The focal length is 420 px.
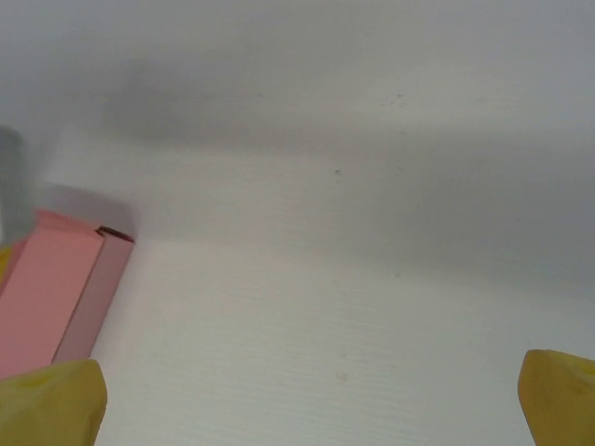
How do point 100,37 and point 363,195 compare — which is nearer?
point 363,195

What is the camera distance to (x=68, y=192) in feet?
1.108

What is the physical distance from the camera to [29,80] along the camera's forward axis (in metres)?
0.387

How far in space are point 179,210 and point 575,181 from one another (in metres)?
0.266

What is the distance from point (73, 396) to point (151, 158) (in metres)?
0.268

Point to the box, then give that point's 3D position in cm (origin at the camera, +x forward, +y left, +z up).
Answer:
(51, 293), at (30.6, 18.0, -5.2)

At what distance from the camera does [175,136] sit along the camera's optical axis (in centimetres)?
32.9

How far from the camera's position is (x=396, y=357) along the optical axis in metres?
0.246

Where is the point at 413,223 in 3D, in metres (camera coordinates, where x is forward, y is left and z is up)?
(0.267, -0.075, 0.000)

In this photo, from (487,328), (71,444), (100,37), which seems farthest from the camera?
(100,37)

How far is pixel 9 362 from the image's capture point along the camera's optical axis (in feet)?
0.982

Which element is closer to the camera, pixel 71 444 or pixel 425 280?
pixel 71 444

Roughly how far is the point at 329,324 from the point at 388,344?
37mm

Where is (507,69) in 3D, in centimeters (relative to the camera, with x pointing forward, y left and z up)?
(28.1, -14.5, 10.6)

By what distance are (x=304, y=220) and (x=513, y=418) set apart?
6.59 inches

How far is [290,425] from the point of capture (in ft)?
0.817

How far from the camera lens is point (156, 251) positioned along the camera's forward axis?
0.304 m

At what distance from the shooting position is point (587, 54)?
27.1 cm
